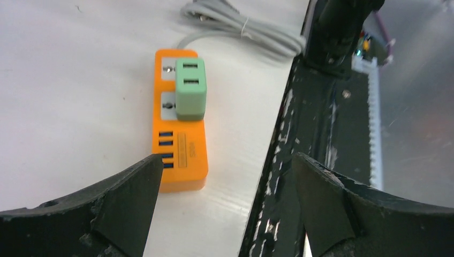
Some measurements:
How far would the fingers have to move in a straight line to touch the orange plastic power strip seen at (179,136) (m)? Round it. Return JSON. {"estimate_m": 0.08}
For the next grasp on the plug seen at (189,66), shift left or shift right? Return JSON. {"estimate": "left"}
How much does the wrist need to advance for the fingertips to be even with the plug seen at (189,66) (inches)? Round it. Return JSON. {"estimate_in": 4}
